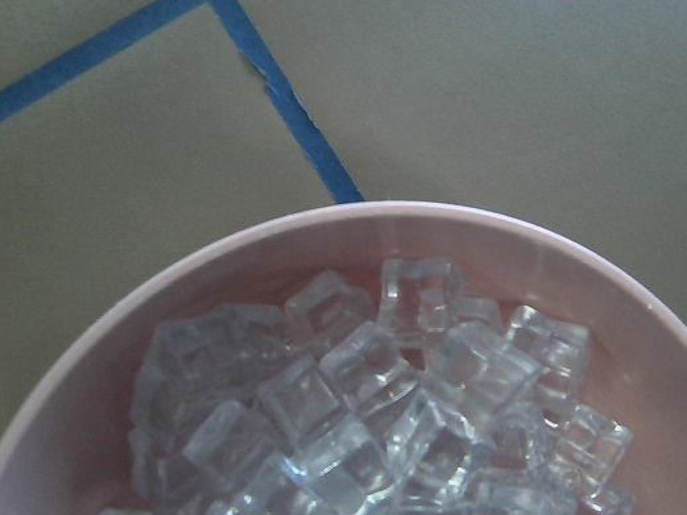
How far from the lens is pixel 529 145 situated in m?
0.250

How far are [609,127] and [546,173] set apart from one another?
0.112 ft

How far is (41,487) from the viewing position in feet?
0.503

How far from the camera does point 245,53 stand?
0.790 feet

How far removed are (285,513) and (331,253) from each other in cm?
7.5

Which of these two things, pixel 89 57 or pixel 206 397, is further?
pixel 89 57

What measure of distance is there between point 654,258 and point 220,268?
0.631 ft

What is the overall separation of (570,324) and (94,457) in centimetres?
14.6

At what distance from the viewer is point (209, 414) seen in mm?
182

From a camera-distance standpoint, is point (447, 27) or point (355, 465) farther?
point (447, 27)

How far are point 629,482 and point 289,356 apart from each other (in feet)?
0.383

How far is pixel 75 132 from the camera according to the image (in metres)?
0.234

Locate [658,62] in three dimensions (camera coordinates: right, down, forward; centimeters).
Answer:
(13.4, -8.3, 25.7)

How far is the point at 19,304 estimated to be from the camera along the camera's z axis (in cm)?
23.0

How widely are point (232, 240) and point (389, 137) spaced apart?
12.4cm

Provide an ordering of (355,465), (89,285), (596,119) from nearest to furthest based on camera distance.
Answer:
(355,465) → (89,285) → (596,119)

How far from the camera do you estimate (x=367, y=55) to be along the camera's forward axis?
0.245 meters

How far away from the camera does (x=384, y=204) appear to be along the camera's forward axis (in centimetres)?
14.1

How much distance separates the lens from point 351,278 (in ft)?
0.634

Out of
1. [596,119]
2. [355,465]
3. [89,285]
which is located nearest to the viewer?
[355,465]

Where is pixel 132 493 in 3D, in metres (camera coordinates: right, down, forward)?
(-0.068, 0.076, 0.197)

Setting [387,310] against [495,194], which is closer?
[387,310]

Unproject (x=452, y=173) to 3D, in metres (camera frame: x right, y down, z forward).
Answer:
(0.044, -0.034, 0.247)
